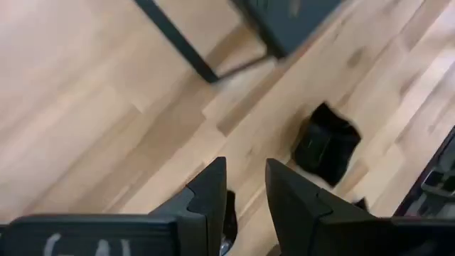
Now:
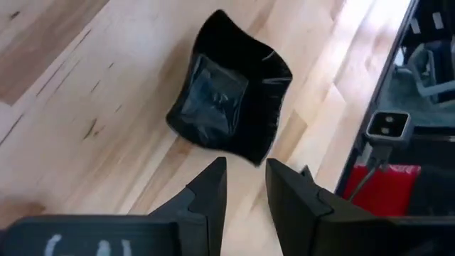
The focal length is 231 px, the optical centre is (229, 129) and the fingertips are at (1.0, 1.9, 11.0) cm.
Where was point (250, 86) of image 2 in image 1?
[332, 139]
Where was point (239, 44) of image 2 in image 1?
[331, 119]
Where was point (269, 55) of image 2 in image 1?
[346, 126]
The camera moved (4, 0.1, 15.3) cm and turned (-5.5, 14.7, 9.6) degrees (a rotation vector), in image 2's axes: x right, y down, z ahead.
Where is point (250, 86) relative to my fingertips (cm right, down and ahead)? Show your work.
Same point in image 1: (332, 139)
Lens distortion: small
With the camera's turn undone = (332, 139) rotated by (5.5, -14.7, -9.6) degrees = (266, 106)
Shift in y = 106 − 86 = 20 px
Pixels from centre = 106 − 129 = -23 px
Depth = (focal length × move down − pixels from centre × move ahead) ÷ shift = (231 × 0.1 − (-23) × 15.3) ÷ 20 = (23.1 − (-351.9)) ÷ 20 = 375 ÷ 20 = 18.8 cm
Right of the camera = (x − centre x) × depth ÷ focal length = (250 − 229) × 18.8 ÷ 231 = 1.7 cm
Down from the camera = (y − centre y) × depth ÷ focal length = (86 − 129) × 18.8 ÷ 231 = -3.5 cm
From the fingertips = (right, down, depth) − fingertips = (1.7, -3.5, 18.8) − (1.0, 1.9, 11.0) = (0.7, -5.4, 7.8) cm
Is that point where the fingertips would close? no
